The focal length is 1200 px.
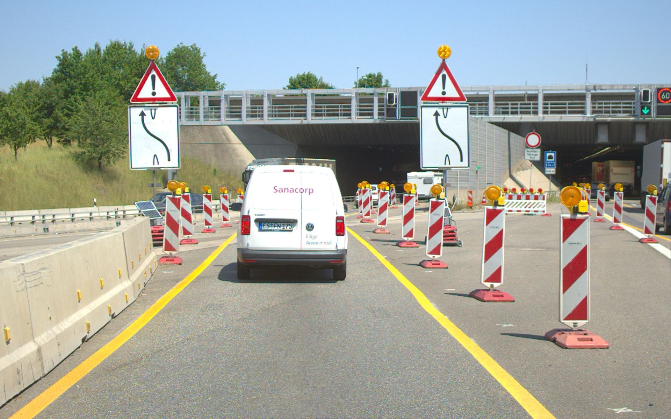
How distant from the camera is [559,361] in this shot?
11.2 m

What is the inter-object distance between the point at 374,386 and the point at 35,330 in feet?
8.68

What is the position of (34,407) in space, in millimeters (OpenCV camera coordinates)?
(-2066, 1390, 8288)

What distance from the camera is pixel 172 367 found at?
1023 centimetres

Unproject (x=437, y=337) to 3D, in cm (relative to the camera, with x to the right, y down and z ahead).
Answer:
(106, 134, 1226)

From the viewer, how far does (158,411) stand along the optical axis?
8.18m

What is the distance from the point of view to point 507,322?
13851mm

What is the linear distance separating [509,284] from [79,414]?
472 inches

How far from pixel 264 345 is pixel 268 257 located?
6.35m

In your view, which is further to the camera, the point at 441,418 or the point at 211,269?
the point at 211,269

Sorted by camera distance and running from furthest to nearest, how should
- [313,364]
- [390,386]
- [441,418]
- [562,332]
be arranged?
[562,332]
[313,364]
[390,386]
[441,418]

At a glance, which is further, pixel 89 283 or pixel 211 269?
pixel 211 269

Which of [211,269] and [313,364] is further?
[211,269]

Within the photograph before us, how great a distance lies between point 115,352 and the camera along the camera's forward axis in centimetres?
1096

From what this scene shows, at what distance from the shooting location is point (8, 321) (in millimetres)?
8472

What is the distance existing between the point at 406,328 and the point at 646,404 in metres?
4.90

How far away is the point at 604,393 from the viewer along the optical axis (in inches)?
359

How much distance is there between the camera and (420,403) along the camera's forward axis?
8600 mm

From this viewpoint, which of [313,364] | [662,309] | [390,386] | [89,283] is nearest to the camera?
[390,386]

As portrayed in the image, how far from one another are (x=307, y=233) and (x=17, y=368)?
9719 mm

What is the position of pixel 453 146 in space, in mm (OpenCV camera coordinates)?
(3018, -1466, 29984)

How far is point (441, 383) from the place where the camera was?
9.42 m

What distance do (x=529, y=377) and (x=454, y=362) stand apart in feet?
3.34
